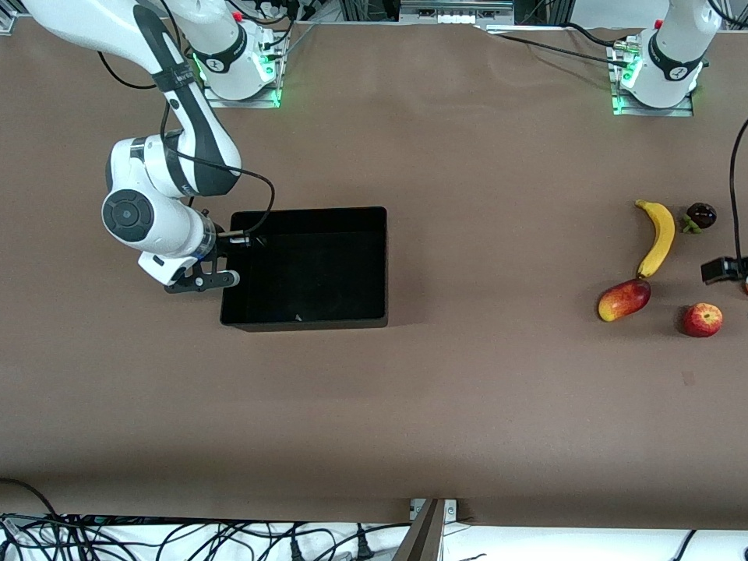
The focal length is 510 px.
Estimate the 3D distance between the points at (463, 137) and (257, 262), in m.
0.561
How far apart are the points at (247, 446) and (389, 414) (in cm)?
28.5
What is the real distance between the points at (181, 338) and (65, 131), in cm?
62.8
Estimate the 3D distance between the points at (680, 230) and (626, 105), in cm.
36.0
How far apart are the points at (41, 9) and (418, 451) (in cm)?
88.0
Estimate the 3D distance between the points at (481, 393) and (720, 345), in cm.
51.4
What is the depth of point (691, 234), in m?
1.146
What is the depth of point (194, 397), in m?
1.030
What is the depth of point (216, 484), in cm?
98.0
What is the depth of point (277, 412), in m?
1.021
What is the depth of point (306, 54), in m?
1.310
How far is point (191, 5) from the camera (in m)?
1.028
